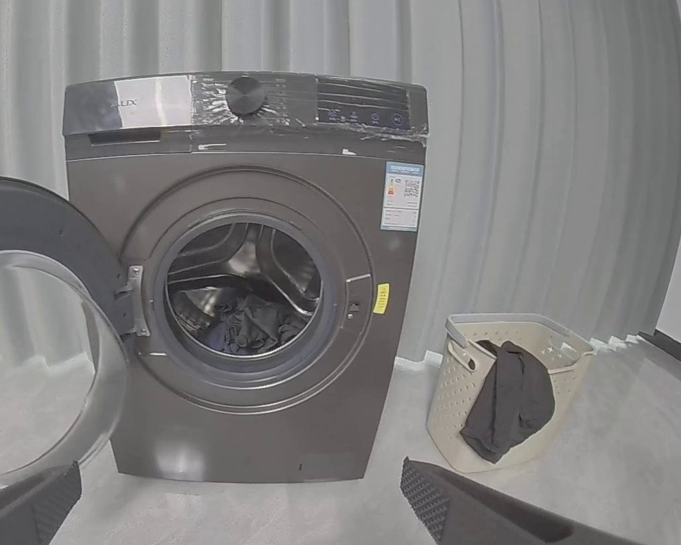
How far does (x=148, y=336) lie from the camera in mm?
533

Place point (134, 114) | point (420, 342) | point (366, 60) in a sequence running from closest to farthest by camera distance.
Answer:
1. point (134, 114)
2. point (366, 60)
3. point (420, 342)

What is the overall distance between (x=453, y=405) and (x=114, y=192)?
2.939 feet

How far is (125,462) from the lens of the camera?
58.8 centimetres

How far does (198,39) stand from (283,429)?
1.052 m

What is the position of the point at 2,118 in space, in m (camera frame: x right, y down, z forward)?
(-1.011, -0.530, 0.673)

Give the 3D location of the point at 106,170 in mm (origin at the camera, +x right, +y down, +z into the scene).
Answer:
(-351, -168, 433)

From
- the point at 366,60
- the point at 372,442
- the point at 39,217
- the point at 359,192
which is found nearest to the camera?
the point at 39,217

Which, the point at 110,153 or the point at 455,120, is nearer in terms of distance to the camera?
the point at 110,153

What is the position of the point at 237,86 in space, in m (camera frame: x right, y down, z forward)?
(-0.134, -0.273, 0.446)

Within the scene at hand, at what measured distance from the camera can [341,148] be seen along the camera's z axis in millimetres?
522

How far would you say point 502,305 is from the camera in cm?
140.8

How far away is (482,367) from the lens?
0.757 metres

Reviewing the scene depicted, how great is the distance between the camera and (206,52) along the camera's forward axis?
2.781 feet

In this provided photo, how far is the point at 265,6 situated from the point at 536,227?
1.270 meters

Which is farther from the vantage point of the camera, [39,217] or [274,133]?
[274,133]

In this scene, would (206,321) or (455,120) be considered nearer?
(206,321)

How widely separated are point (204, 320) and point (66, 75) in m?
0.857

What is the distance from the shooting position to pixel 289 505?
2.165 ft

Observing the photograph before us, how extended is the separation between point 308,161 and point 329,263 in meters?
0.171

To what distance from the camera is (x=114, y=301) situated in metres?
0.433

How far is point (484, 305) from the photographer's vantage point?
4.610 ft

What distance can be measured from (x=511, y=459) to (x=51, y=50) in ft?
5.848
